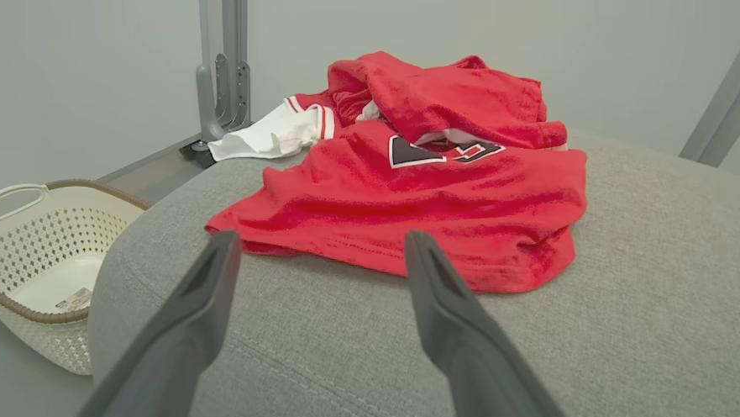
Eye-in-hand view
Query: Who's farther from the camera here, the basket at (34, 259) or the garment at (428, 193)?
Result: the basket
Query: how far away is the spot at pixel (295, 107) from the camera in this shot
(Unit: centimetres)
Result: 45.4 centimeters
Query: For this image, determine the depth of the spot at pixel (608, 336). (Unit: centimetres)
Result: 25.7 centimeters
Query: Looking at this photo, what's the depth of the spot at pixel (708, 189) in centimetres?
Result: 43.0 centimeters
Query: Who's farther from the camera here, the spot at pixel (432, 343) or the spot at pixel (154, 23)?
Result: the spot at pixel (154, 23)
